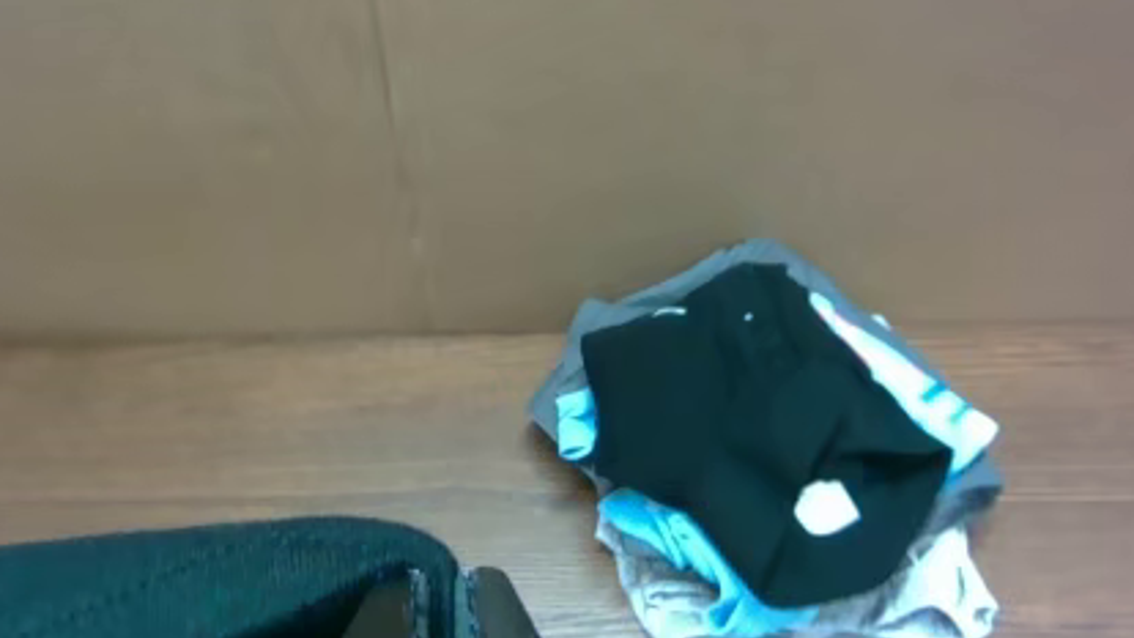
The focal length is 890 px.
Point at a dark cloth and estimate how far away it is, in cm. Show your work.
Position in the image: (749, 412)
Edges: (646, 319), (882, 582)
Span in the image = √((882 - 646)² + (582 - 319)²) = 353 px
Real span ≈ 21.3 cm
Depth = focal length · real span / span in the image = 890 · 21.3 / 353 = 53.7 cm
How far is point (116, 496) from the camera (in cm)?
73.3
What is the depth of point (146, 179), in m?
0.67
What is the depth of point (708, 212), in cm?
66.8
